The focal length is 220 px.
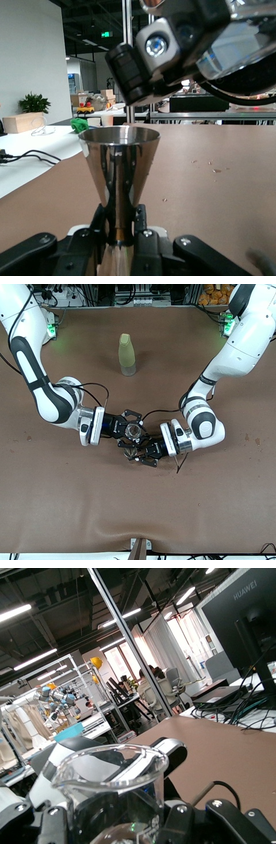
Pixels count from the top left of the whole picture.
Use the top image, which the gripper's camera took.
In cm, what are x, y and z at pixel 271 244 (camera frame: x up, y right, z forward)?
(-14.9, 18.6, 31.0)

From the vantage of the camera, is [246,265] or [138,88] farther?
[246,265]

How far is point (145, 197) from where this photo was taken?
45.5 cm

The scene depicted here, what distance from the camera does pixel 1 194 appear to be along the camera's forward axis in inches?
19.99

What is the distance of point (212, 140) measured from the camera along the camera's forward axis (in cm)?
89.3

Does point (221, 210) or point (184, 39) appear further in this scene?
point (221, 210)

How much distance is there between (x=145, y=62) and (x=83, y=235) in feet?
0.382

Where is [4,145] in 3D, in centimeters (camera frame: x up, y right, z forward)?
(-3.4, -59.0, 96.8)

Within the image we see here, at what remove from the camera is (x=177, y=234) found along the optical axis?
33.7 centimetres

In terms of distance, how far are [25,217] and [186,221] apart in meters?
0.283

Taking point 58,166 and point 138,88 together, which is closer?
point 138,88

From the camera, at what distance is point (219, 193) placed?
46.2 centimetres

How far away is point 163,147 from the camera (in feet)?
2.697

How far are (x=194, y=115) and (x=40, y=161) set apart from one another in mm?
1343

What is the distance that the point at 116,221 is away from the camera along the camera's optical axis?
5.13 inches

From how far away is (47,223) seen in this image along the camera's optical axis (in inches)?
14.71

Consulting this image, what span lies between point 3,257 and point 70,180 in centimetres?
47.0
